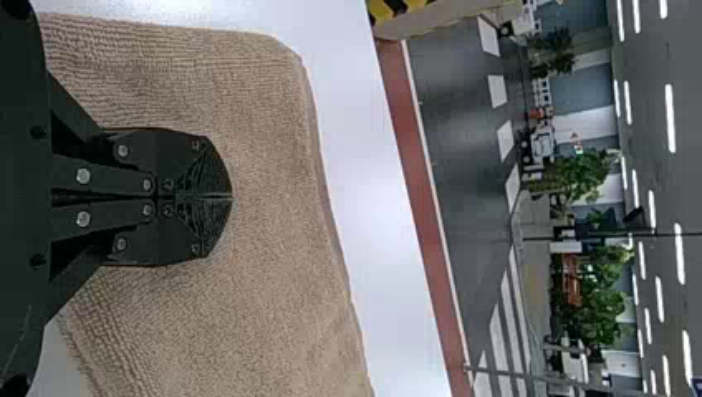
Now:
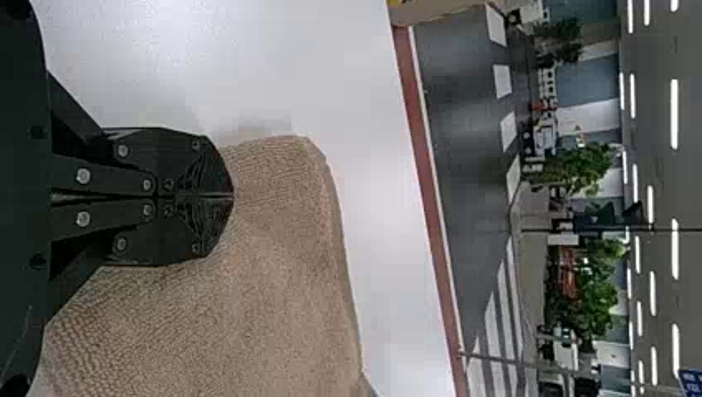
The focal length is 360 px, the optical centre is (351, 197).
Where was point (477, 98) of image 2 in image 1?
[473, 108]
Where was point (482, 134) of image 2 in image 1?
[480, 143]
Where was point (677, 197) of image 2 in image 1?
[679, 201]
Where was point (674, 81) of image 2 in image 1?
[668, 87]
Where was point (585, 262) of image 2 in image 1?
[589, 269]
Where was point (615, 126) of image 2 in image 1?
[611, 132]
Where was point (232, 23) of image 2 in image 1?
[188, 26]
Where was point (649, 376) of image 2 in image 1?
[662, 385]
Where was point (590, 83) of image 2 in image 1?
[584, 91]
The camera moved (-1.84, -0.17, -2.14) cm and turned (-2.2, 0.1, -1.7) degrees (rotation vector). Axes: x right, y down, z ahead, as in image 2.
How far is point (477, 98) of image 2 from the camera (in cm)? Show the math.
Match in image 1: (473, 108)
Lens distortion: small
With the camera's turn undone = (473, 108) rotated by (2.2, -0.1, 1.7) degrees = (476, 97)
Parallax in x = 476 - 477 = -1 px, too small to triangulate
Depth by eye ~ 476.8 cm
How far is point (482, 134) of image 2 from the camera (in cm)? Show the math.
Match in image 1: (480, 143)
Lens distortion: small
With the camera's turn undone = (480, 143) rotated by (2.2, -0.1, 1.7) degrees = (482, 133)
Parallax in y = 133 - 134 = -1 px, too small to triangulate
Depth by eye ~ 488.9 cm
